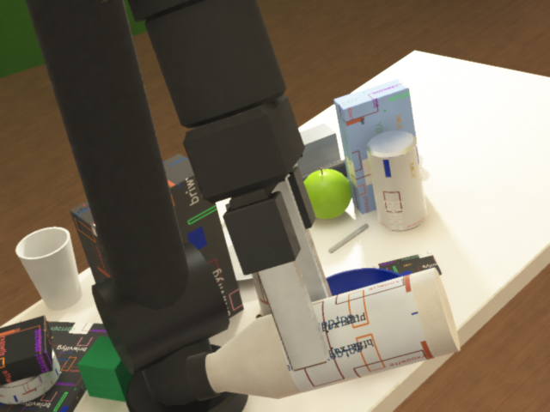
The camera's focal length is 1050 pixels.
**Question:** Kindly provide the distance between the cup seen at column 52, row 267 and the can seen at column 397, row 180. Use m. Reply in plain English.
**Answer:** Estimated: 0.46 m.

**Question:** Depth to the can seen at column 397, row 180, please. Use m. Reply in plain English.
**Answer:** Looks like 1.35 m.

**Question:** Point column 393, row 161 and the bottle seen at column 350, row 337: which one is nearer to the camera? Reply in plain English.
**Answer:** The bottle seen at column 350, row 337 is nearer.

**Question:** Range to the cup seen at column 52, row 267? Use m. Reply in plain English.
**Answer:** Maybe 1.36 m.

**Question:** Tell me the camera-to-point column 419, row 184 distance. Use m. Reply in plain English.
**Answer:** 1.38 m.

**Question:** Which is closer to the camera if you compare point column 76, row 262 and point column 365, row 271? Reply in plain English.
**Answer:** Point column 365, row 271, I think.

